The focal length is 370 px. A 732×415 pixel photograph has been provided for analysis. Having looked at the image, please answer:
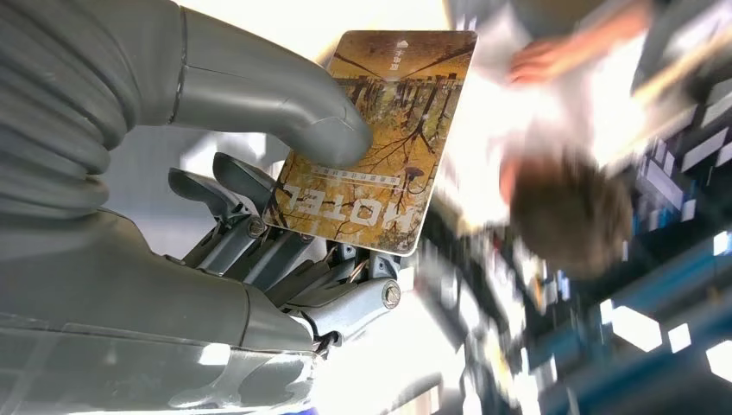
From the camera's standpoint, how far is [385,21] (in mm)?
523

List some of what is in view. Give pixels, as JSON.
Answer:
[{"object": "card", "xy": [380, 139]}]
